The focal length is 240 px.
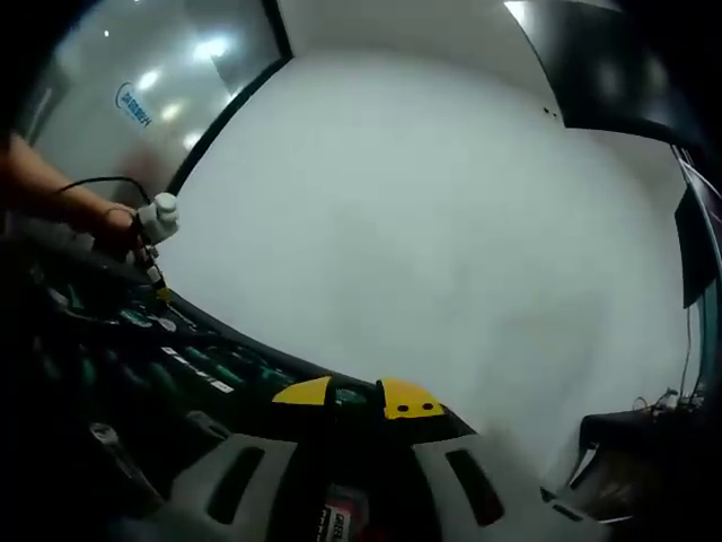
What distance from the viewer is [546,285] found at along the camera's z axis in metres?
0.613

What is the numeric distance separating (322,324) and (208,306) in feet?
1.328

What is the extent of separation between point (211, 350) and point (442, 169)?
830 mm

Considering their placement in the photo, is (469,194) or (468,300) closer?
(468,300)

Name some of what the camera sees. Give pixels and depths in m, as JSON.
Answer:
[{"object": "toolbox", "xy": [214, 368], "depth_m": 0.222}, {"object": "plain white wall", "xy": [429, 226], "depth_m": 0.696}]

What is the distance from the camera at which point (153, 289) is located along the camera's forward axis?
307 millimetres

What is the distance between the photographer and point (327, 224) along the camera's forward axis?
720 mm

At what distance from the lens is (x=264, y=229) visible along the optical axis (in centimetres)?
73.2

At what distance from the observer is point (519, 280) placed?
24.73 inches

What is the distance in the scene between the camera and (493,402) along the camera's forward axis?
0.541 meters

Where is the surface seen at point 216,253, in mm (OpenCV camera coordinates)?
(-498, -59, 726)

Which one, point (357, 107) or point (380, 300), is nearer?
point (380, 300)

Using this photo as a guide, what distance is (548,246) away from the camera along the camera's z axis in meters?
0.646

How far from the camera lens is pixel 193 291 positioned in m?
0.695

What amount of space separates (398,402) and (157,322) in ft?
1.126

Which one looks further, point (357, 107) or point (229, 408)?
point (357, 107)

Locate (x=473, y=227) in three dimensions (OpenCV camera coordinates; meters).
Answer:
(0.361, -0.135, 0.685)

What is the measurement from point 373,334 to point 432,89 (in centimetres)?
113.8
